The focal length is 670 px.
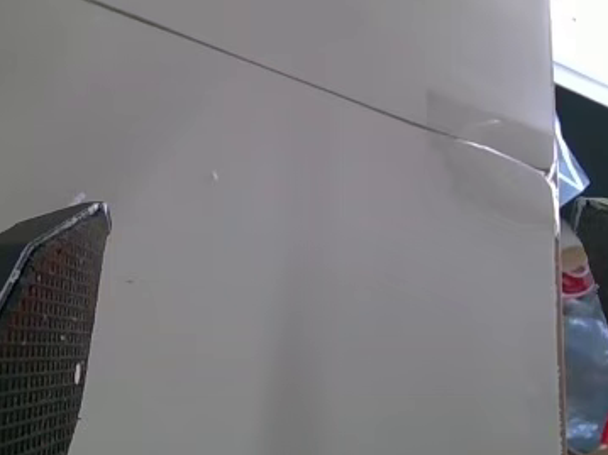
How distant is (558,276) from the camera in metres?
0.29

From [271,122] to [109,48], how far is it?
7.8 cm

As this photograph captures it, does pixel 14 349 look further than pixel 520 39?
No

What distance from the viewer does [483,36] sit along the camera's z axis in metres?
0.38

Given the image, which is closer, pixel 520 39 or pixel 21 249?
pixel 21 249

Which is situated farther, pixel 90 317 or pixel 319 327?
pixel 319 327

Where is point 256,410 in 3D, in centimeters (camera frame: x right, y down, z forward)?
(-1.5, 5.6, 20.9)

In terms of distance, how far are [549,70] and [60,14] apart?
266mm

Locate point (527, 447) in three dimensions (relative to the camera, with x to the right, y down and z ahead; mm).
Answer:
(76, 75, 240)

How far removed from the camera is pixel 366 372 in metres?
0.23

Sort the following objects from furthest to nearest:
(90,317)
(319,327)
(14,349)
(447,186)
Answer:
(447,186) > (319,327) > (90,317) > (14,349)

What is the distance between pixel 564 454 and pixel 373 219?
0.11 metres

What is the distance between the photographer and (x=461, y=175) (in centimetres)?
31.0

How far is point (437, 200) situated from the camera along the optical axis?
0.30m

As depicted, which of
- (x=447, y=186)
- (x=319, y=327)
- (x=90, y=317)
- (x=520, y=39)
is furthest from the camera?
(x=520, y=39)

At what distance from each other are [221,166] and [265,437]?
10.7 centimetres

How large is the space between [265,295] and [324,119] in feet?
0.33

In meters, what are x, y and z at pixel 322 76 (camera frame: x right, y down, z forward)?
(0.009, -0.072, 0.316)

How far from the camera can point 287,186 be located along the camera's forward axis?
0.27m

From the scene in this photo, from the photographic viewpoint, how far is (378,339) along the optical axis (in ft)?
0.79

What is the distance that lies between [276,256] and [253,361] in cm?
4.4

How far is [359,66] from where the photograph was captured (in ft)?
1.08

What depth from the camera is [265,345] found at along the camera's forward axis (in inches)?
8.82
